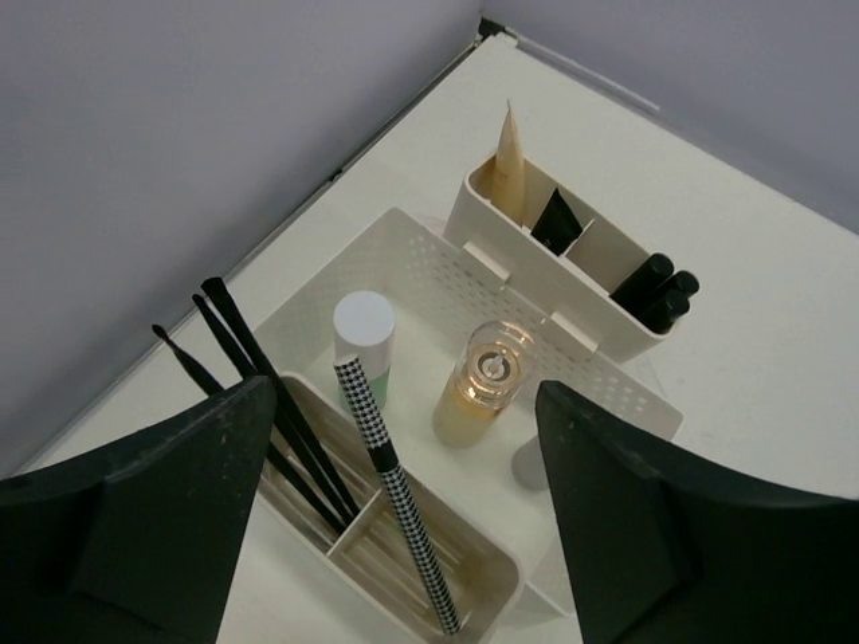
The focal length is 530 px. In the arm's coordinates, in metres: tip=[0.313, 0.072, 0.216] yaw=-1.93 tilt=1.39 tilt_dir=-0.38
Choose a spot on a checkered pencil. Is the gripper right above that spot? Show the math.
Checkered pencil: at (350, 374)
Going straight down, the gripper lands at: (390, 440)
Gap right in the image ≈ -0.017 m
Gap up in the image ≈ 0.016 m
Image right, in the arm's axes = (cos(yaw), sin(yaw)) = (cos(-1.93), sin(-1.93)) = (-0.352, -0.936)
Image up, in the arm's axes = (-sin(yaw), cos(yaw)) = (0.936, -0.352)
Move = gap right × image right + gap up × image up = -0.017 × (-0.352, -0.936) + 0.016 × (0.936, -0.352) = (0.021, 0.010) m
New position = tip + move = (0.313, 0.072) + (0.021, 0.010) = (0.334, 0.082) m
Distance to move = √(0.021² + 0.010²) = 0.023 m
Lined up (within 0.02 m)? 0.023 ≥ 0.02, so no
